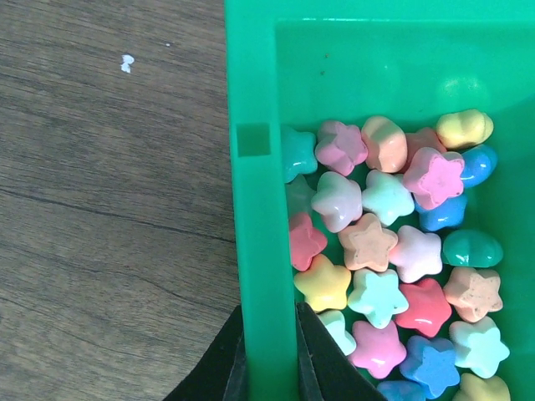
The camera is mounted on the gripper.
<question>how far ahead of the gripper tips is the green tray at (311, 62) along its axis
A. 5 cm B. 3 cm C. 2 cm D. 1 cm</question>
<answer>B. 3 cm</answer>
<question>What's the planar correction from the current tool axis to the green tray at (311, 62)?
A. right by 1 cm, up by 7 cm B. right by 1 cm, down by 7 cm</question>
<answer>A. right by 1 cm, up by 7 cm</answer>
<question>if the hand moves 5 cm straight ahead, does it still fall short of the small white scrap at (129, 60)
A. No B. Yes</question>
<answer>B. Yes</answer>
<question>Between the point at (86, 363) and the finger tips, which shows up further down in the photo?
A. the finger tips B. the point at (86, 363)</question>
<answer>B. the point at (86, 363)</answer>
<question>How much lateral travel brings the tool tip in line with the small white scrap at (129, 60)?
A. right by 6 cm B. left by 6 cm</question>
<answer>B. left by 6 cm</answer>
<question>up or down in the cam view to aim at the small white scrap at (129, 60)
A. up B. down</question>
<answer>A. up</answer>
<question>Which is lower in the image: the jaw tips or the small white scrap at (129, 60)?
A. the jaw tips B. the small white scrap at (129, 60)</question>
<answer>A. the jaw tips</answer>
